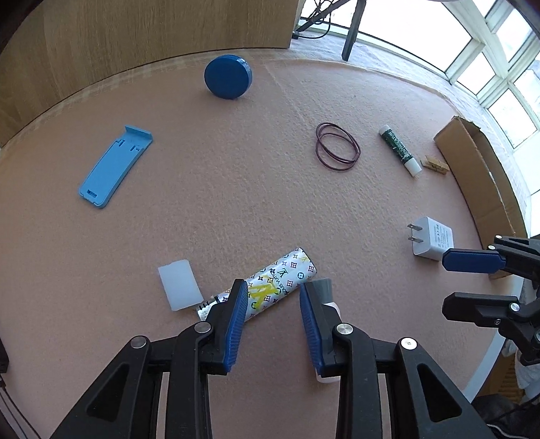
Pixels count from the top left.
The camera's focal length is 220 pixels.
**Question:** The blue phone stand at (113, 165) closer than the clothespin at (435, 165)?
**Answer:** yes

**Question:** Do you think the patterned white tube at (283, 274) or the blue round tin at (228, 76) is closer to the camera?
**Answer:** the patterned white tube

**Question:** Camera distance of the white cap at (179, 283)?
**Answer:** around 12.0 cm

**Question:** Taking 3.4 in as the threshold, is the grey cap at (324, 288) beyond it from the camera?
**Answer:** yes

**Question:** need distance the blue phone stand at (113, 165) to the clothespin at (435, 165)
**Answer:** around 36.6 cm

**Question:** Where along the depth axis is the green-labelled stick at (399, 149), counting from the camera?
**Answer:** around 21.3 cm

